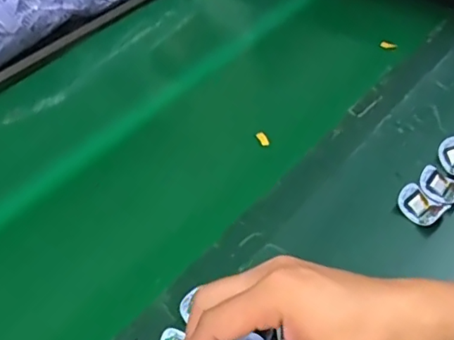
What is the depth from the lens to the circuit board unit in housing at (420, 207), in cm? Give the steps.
Opposite edges: (399, 193), (440, 218)
Physical size parallel to the image plane ≈ 4.4 cm
Apparent size = √((440 − 399)² + (218 − 193)²) = 48 px
Focal length ≈ 530 px
Distance from the camera = focal length × physical size ÷ apparent size = 530 × 4.4 ÷ 48 = 48.6 cm
